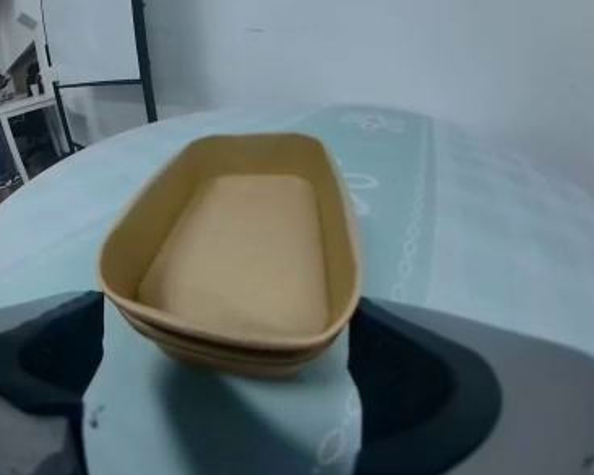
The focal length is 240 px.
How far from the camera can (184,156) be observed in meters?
0.130

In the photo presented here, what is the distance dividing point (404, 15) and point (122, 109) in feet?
5.479

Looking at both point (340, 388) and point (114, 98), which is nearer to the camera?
point (340, 388)

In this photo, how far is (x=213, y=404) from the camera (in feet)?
0.383

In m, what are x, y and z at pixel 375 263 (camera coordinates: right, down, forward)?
(0.064, 0.022, 0.211)

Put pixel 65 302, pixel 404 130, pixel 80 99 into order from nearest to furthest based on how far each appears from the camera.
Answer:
pixel 65 302
pixel 404 130
pixel 80 99

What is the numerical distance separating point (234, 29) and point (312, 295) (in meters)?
0.982

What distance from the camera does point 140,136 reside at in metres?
0.401

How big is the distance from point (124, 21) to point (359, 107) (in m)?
0.881

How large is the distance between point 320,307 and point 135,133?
52.8 centimetres

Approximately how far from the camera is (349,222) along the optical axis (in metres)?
0.113

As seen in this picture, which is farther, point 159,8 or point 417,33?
point 159,8

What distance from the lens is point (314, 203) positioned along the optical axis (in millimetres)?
156

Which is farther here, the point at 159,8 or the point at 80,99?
the point at 80,99

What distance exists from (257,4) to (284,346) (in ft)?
3.194

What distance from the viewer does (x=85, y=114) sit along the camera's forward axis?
1454mm

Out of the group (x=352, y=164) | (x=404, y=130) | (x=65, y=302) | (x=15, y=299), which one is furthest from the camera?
(x=404, y=130)

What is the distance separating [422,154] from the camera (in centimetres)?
41.3

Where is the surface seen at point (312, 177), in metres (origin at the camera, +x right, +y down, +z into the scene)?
(0.011, -0.039, 0.162)

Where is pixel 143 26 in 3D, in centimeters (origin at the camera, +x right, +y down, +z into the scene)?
(-47.8, -70.3, 51.2)

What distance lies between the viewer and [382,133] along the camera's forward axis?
48.9 cm

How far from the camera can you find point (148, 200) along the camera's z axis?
4.17 inches

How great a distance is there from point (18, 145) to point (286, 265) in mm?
3421
